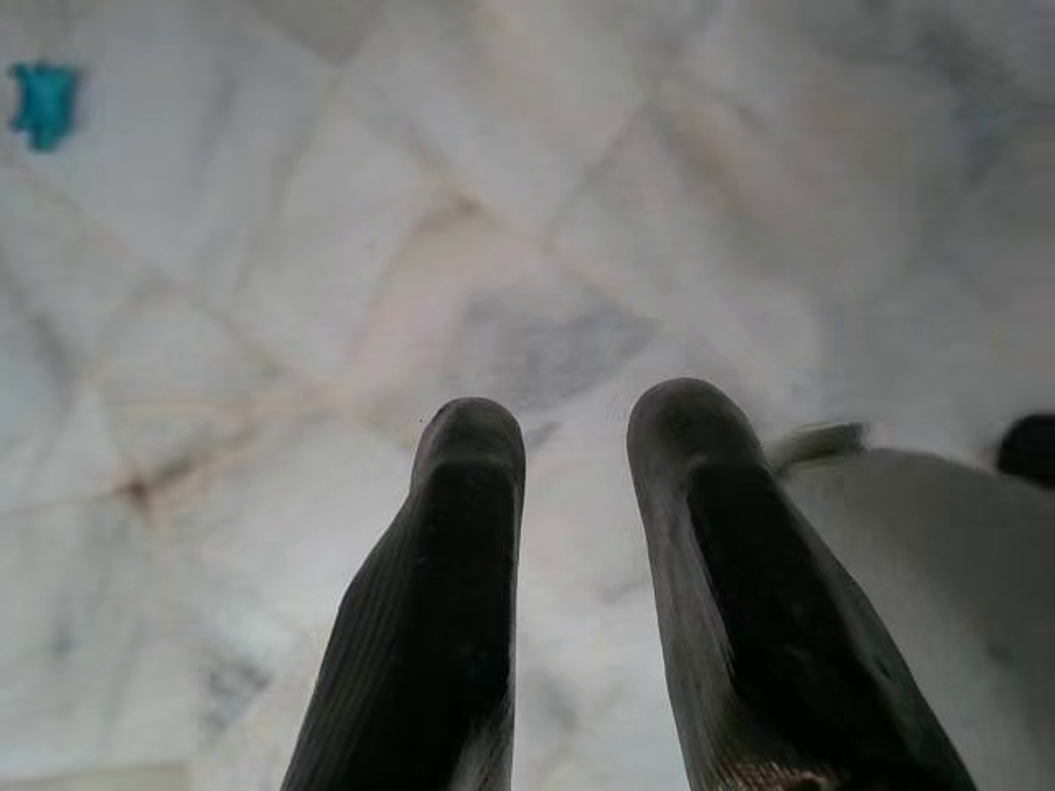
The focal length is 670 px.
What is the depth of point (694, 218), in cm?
60.7
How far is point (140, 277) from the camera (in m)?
0.77
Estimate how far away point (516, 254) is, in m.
0.64
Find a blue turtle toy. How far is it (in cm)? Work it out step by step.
Position in the image: (45, 83)
Edge pixels: (43, 61), (43, 150)
Span in the image = 150 − 61 = 89 px
Real span ≈ 10.1 cm
Distance from the camera = focal length × real span / span in the image = 670 × 10.1 / 89 = 76.0 cm
